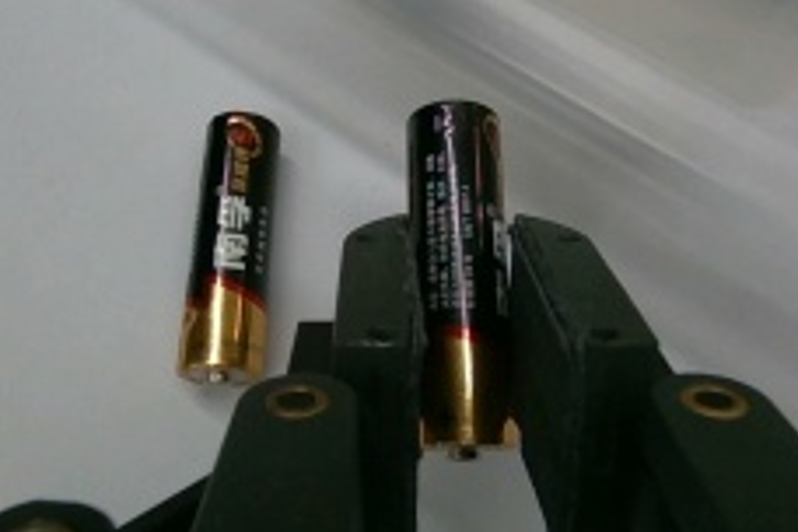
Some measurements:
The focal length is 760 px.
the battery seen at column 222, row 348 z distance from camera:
13cm.
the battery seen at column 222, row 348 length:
5cm.
